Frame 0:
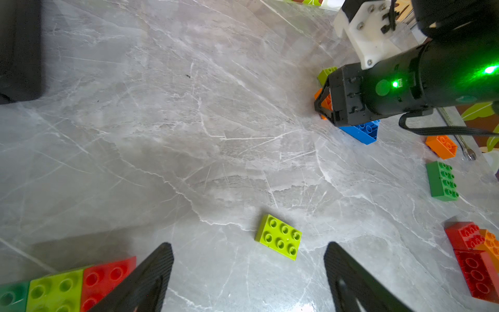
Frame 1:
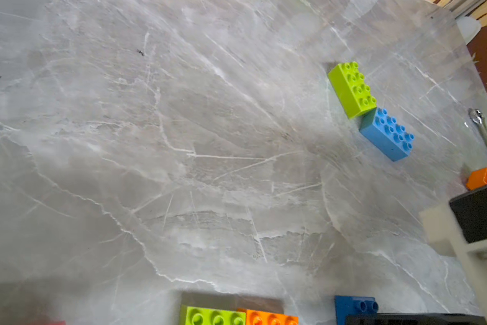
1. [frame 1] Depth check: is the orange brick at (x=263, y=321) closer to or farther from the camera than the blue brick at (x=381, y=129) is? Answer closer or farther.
closer
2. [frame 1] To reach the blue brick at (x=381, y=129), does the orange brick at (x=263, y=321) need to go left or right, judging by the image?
right
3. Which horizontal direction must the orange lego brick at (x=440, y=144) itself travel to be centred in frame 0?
left
